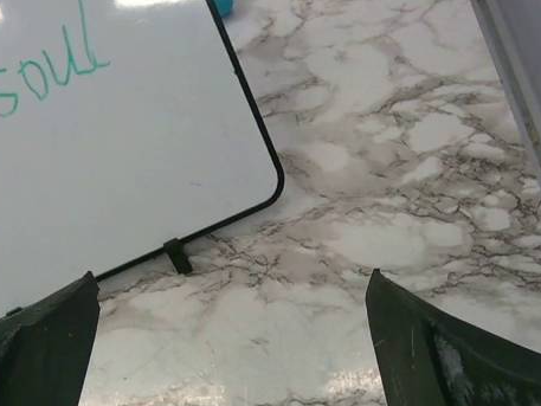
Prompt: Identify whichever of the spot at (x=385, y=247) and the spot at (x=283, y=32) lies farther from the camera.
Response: the spot at (x=283, y=32)

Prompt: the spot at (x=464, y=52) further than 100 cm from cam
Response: nope

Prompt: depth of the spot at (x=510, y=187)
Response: 40.6 cm

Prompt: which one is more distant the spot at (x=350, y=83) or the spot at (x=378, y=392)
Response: the spot at (x=350, y=83)

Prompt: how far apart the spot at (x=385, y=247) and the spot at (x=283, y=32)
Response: 27.5 cm

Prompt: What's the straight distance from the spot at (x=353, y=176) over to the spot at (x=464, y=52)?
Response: 18.1 cm

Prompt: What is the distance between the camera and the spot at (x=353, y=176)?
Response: 43.1 cm

